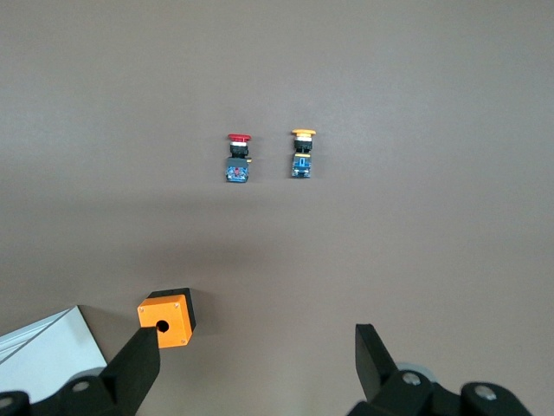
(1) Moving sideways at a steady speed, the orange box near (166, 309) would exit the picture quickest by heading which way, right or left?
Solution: left
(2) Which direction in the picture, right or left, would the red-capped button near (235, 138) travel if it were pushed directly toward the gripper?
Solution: right
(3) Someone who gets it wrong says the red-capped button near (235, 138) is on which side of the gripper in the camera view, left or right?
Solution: right
